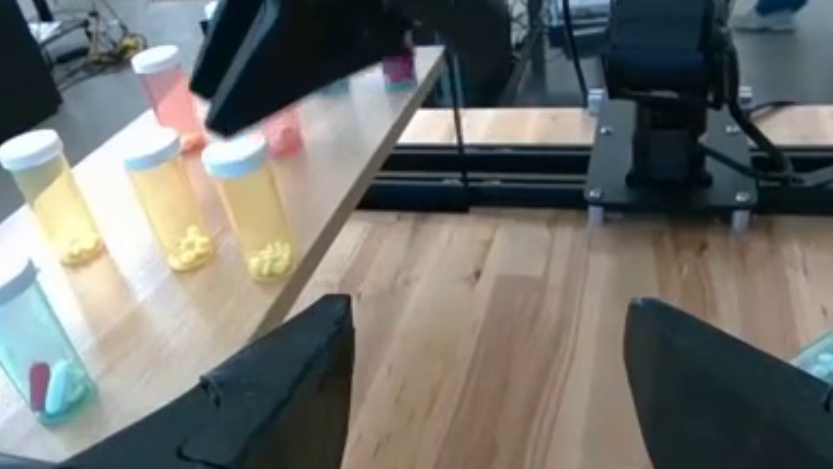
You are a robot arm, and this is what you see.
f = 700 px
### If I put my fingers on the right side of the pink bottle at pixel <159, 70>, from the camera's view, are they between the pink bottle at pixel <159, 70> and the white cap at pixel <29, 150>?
no

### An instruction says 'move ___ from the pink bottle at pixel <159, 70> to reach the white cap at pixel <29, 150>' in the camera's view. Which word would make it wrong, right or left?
right

